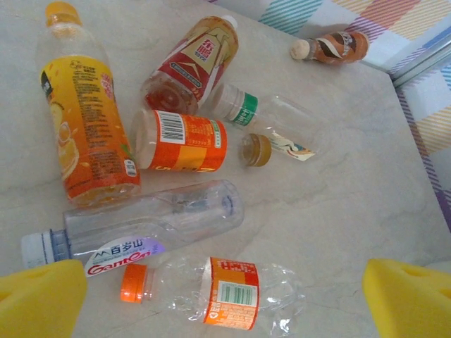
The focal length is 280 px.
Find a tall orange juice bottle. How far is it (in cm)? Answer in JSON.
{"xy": [84, 127], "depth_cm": 22.1}
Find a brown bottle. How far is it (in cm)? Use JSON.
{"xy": [331, 48], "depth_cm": 49.6}
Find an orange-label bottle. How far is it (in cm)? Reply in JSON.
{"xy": [183, 141], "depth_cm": 25.8}
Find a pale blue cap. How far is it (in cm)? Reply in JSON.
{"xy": [38, 251], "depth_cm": 19.1}
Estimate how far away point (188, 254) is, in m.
0.282
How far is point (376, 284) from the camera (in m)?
0.086
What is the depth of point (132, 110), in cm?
31.3
